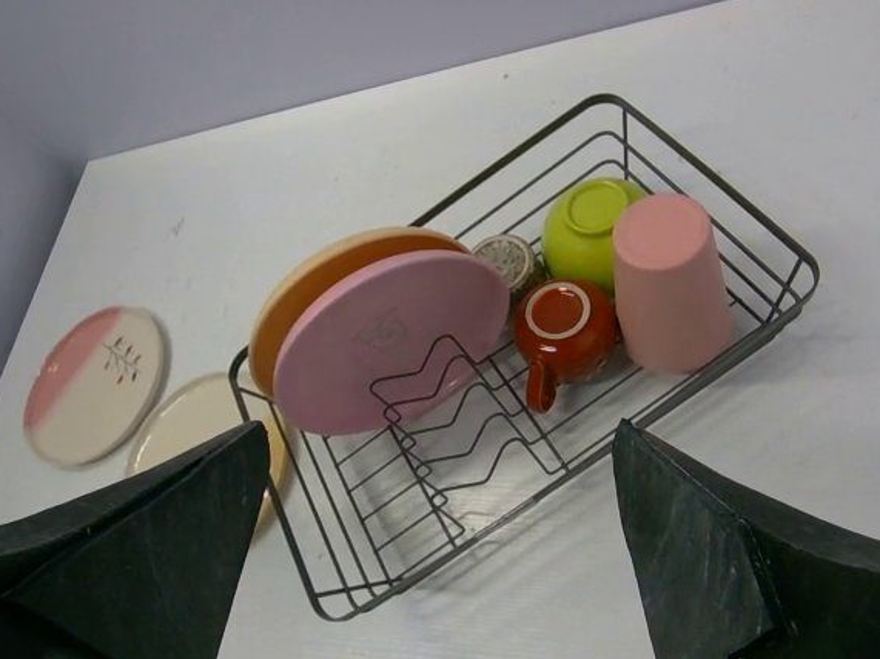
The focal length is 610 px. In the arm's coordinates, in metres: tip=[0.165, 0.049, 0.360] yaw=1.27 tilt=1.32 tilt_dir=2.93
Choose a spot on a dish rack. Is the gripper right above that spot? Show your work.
Dish rack: pixel (379, 508)
Where the gripper would land: (622, 572)
Gap right in the image ~ -0.206 m
Gap up in the image ~ 0.060 m
Image right, in the arm's axes = (cos(yaw), sin(yaw)) = (cos(1.27), sin(1.27)) = (0.296, 0.955)
Image up, in the arm's axes = (-sin(yaw), cos(yaw)) = (-0.955, 0.296)
Move = gap right * image right + gap up * image up = -0.206 * (0.296, 0.955) + 0.060 * (-0.955, 0.296) = (-0.118, -0.179) m
New position = tip + move = (0.165, 0.049) + (-0.118, -0.179) = (0.047, -0.130) m
Length of the move = sqrt((-0.118)**2 + (-0.179)**2) = 0.214 m
Lined up (within 0.02 m)? 0.214 >= 0.02, so no
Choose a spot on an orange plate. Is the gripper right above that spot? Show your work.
Orange plate: pixel (370, 247)
Where the gripper would land: (622, 572)
Gap right in the image ~ -0.121 m
Gap up in the image ~ 0.195 m
Image right, in the arm's axes = (cos(yaw), sin(yaw)) = (cos(1.27), sin(1.27)) = (0.296, 0.955)
Image up, in the arm's axes = (-sin(yaw), cos(yaw)) = (-0.955, 0.296)
Move = gap right * image right + gap up * image up = -0.121 * (0.296, 0.955) + 0.195 * (-0.955, 0.296) = (-0.222, -0.058) m
New position = tip + move = (0.165, 0.049) + (-0.222, -0.058) = (-0.057, -0.009) m
Length of the move = sqrt((-0.222)**2 + (-0.058)**2) = 0.229 m
Lined up (within 0.02 m)? 0.229 >= 0.02, so no
